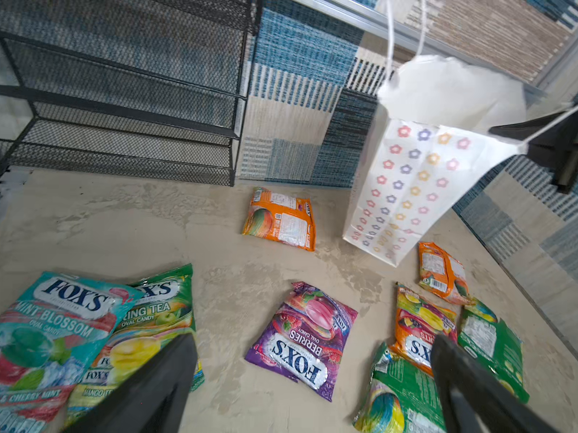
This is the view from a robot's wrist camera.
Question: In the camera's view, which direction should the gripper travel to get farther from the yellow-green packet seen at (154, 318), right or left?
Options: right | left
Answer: right

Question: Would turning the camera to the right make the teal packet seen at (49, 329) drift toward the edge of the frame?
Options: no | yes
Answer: yes

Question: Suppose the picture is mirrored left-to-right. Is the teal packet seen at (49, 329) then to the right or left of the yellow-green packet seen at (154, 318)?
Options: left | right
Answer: right

